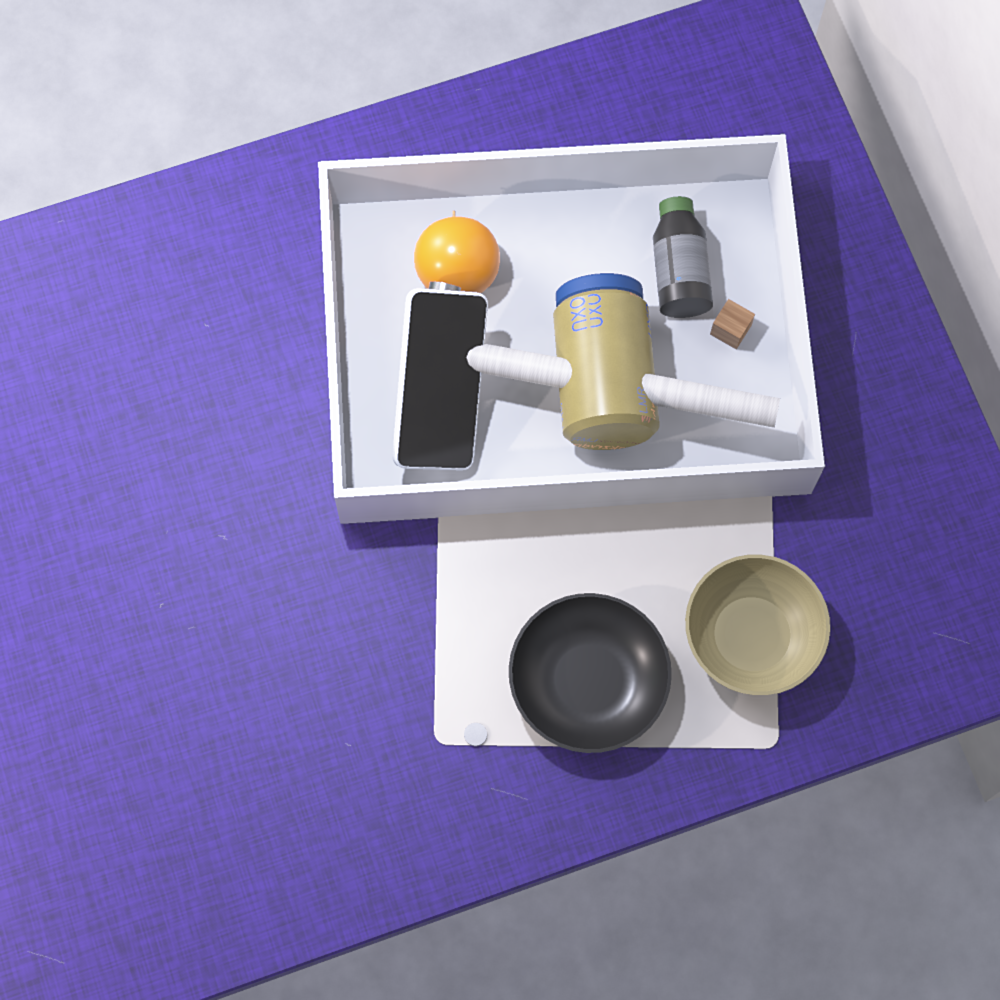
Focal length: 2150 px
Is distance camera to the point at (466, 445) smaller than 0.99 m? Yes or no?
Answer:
No.
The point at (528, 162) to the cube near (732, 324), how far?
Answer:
0.22 m.
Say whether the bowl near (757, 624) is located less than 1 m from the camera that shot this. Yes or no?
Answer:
No.
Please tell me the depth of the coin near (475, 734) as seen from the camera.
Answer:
1.76 m.
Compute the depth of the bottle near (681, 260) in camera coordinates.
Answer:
1.83 m.
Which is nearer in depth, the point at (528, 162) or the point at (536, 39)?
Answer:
The point at (528, 162).
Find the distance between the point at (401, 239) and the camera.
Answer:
1.89 m.
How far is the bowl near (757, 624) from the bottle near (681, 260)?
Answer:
0.32 m.
